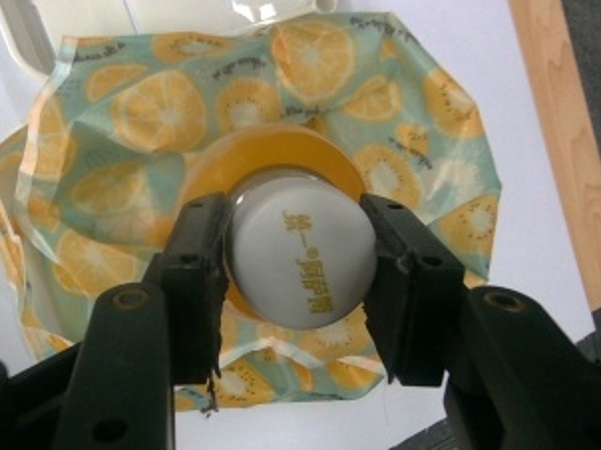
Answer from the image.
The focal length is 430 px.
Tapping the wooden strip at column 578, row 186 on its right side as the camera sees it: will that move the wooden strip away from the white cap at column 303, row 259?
no
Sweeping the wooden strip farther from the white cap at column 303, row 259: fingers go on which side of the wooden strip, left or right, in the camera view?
left
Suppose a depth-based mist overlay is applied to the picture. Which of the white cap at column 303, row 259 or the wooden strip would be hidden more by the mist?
the wooden strip
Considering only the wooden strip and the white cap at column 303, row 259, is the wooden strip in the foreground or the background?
the background
